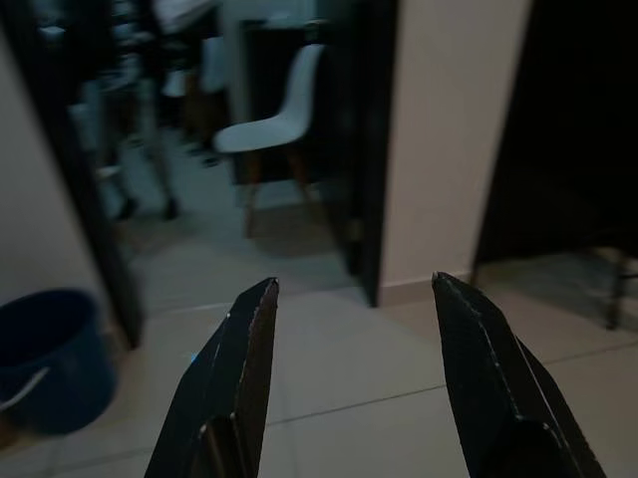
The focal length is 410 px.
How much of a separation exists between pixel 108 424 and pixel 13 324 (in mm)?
313

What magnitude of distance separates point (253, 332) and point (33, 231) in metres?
1.037

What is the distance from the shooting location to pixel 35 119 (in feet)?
2.681

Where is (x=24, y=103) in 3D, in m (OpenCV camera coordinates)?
(-0.594, -0.276, 0.804)

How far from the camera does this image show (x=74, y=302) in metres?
0.950

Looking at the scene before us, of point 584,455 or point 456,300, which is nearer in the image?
point 584,455

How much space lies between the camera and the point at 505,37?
913 millimetres

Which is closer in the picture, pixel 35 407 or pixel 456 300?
pixel 456 300

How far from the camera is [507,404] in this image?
68mm

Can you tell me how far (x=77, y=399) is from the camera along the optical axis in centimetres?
88.9

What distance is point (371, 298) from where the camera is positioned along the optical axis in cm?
124.3

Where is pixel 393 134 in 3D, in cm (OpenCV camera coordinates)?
(17.1, -25.5, 97.7)

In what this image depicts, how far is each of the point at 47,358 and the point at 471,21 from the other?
44.50 inches

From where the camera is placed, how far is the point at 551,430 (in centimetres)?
6.3

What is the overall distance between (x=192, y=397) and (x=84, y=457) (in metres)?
1.039

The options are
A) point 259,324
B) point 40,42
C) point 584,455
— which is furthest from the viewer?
point 40,42

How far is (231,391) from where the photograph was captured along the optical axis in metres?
0.069

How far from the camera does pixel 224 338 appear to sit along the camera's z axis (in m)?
0.082

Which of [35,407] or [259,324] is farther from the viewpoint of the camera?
[35,407]

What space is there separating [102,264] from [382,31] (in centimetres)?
84.9

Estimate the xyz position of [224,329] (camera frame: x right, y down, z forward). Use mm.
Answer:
(-20, 19, 85)

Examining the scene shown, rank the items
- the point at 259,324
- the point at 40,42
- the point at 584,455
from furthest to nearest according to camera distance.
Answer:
the point at 40,42
the point at 259,324
the point at 584,455

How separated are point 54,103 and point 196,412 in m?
0.987
